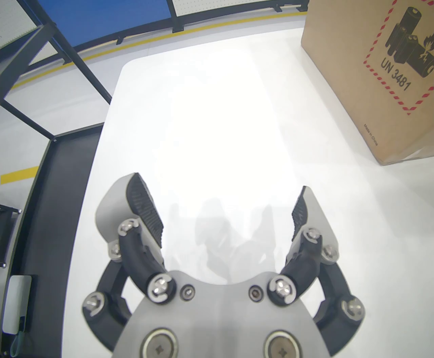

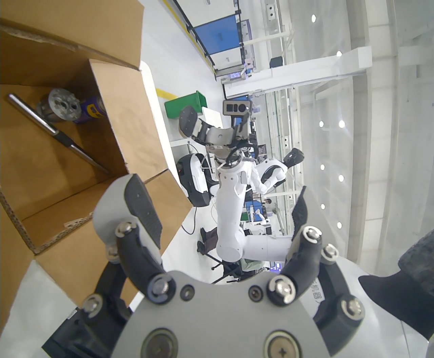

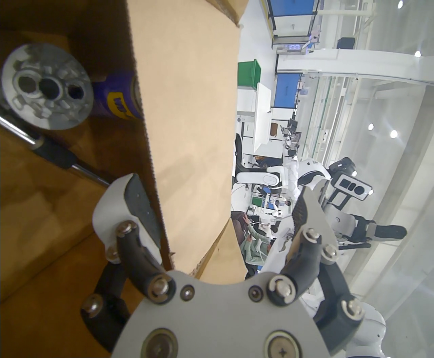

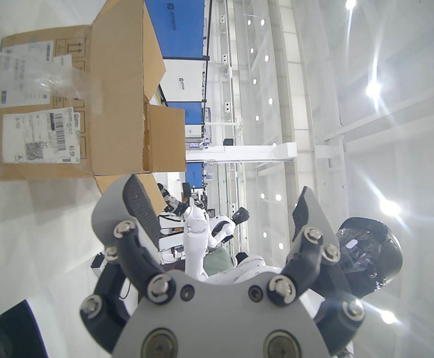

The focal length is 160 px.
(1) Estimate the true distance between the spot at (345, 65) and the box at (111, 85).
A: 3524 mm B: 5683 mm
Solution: B
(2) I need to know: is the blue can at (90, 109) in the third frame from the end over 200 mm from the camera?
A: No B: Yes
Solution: B
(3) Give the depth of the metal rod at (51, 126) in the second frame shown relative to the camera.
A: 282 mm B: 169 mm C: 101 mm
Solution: A
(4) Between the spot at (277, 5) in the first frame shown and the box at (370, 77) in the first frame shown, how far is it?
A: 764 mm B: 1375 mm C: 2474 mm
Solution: C
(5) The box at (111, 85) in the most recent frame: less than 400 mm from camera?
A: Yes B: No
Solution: A
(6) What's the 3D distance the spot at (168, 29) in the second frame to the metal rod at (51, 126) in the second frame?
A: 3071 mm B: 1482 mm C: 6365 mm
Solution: A
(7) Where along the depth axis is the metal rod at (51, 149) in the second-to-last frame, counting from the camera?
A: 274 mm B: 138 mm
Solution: B
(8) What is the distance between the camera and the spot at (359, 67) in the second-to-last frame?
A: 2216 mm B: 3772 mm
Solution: B
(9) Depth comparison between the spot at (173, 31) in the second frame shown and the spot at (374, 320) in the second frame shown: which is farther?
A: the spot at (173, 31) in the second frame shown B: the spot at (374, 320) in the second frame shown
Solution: A
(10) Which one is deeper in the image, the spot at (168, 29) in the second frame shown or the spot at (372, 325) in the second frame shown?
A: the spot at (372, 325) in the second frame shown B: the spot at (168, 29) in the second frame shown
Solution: B
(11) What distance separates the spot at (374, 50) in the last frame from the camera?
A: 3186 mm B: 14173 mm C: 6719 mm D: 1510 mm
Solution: A
